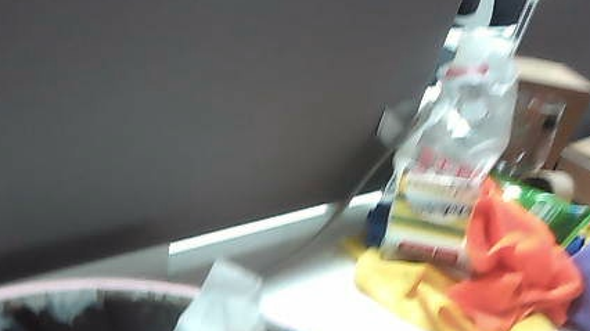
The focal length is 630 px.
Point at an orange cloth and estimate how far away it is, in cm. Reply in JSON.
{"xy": [525, 276], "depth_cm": 73.9}
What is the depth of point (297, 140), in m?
0.757
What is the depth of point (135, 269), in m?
0.652
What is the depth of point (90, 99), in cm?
55.9
